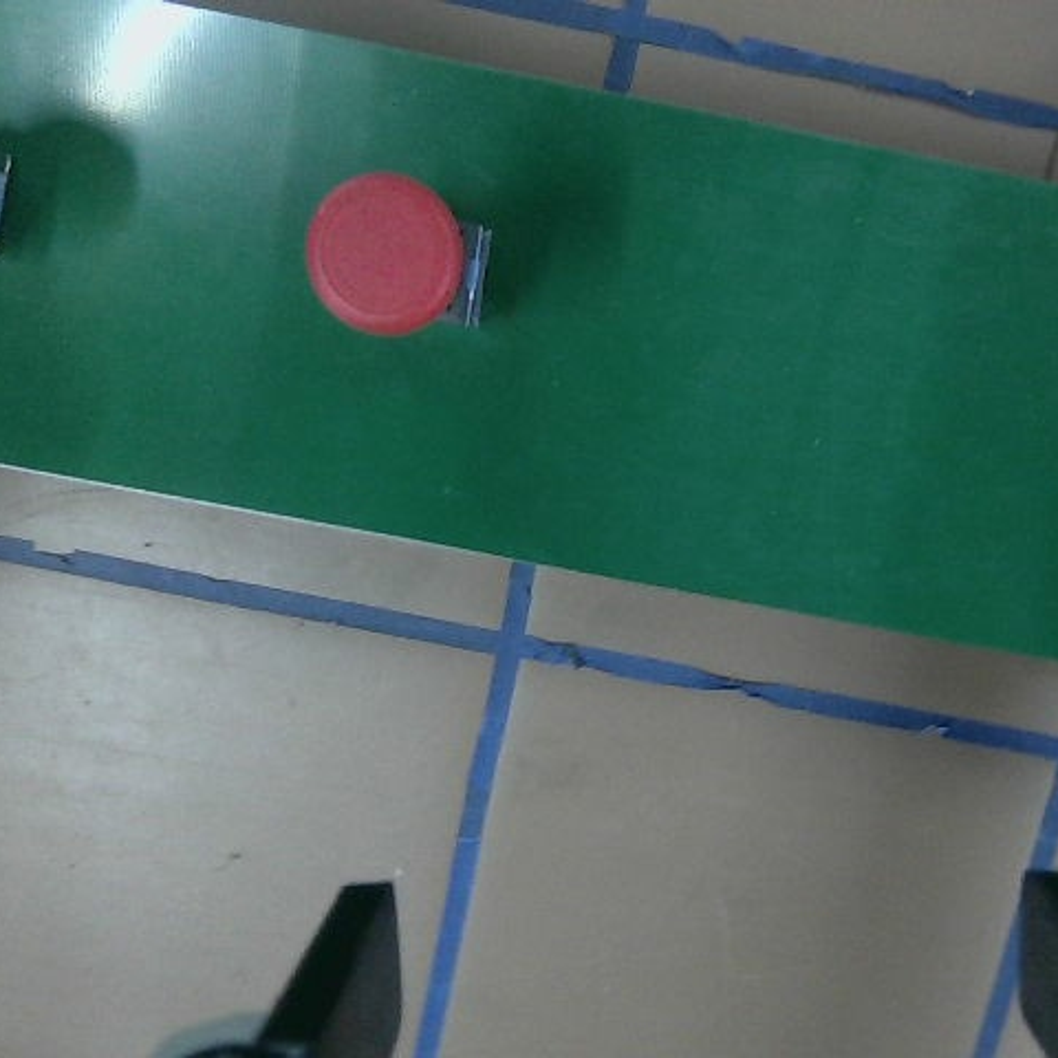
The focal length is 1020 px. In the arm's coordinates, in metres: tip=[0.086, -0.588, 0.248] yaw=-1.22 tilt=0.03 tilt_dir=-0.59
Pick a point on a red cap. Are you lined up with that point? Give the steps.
Red cap: at (384, 236)
Spot straight below the gripper: (644, 624)
Error right in the picture ≈ -0.071 m
Error up in the picture ≈ 0.128 m
Picture right, in the arm's axes = (cos(yaw), sin(yaw)) = (cos(-1.22), sin(-1.22)) = (0.344, -0.939)
Picture up, in the arm's axes = (-sin(yaw), cos(yaw)) = (0.939, 0.344)
Move = error right * picture right + error up * picture up = -0.071 * (0.344, -0.939) + 0.128 * (0.939, 0.344) = (0.096, 0.111) m
Goal = tip + move = (0.086, -0.588) + (0.096, 0.111) = (0.182, -0.477) m
Distance to move = sqrt(0.096^2 + 0.111^2) = 0.147 m
Lined up (within 0.02 m)? 0.147 >= 0.02, so no
